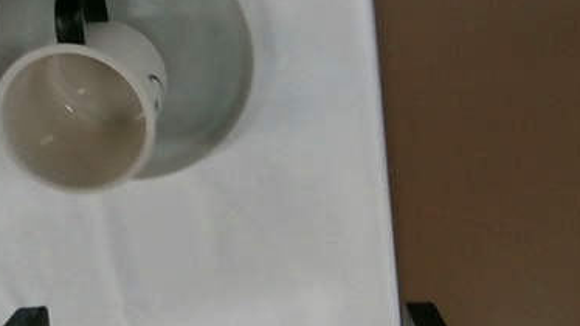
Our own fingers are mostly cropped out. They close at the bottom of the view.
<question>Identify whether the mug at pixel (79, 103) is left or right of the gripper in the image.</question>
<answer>Left for the mug at pixel (79, 103).</answer>
